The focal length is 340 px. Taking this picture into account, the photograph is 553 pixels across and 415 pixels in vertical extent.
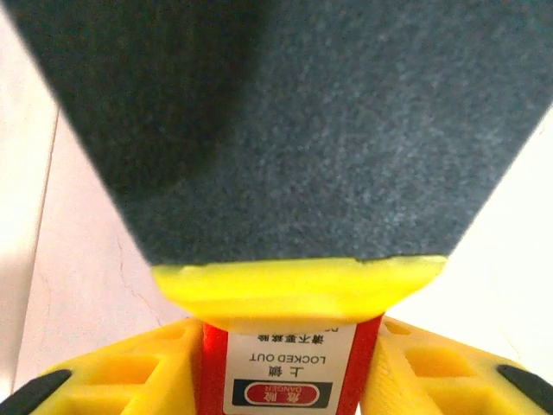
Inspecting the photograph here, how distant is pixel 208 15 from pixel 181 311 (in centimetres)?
35.3

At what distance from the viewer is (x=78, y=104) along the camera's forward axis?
3.1 cm

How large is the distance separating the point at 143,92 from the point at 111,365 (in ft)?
0.193

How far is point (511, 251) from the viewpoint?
8.33 inches

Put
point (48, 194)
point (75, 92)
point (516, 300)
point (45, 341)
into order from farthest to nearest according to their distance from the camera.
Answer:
point (48, 194) → point (45, 341) → point (516, 300) → point (75, 92)

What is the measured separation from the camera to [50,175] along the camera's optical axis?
56.7cm

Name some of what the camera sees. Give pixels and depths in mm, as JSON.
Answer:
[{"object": "red padlock", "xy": [212, 367], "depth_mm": 76}]

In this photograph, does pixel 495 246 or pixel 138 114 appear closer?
pixel 138 114

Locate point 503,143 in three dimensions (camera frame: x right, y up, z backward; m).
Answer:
(0.025, 0.007, -0.037)

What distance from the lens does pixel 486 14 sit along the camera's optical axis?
3.2cm

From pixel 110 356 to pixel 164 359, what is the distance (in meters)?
0.011

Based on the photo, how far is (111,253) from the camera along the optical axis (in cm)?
43.2

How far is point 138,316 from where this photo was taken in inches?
15.02

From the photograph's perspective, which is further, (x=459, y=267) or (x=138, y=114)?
(x=459, y=267)

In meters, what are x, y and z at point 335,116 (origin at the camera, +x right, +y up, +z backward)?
(0.006, 0.009, -0.034)

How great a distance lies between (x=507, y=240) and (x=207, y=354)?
21.4 centimetres

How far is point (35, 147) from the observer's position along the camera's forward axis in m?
0.566

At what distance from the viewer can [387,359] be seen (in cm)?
6.6
